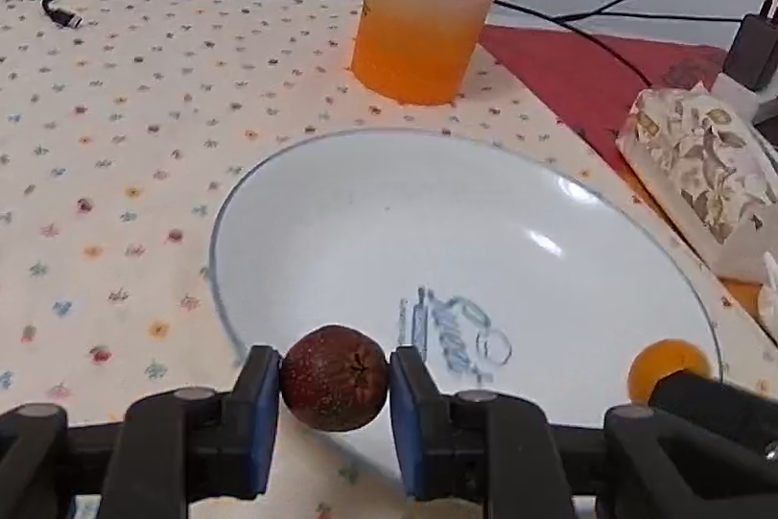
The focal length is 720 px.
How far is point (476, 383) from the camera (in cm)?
26.4
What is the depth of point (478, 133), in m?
0.44
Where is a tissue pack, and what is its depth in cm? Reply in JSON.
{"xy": [719, 178], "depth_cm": 36.6}
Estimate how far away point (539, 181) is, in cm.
33.8
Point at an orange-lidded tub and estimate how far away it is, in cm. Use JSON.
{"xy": [428, 4], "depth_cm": 41.8}
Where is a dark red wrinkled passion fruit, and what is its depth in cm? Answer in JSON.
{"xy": [335, 387], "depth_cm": 14.1}
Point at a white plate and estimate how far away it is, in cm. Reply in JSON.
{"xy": [345, 225], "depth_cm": 31.4}
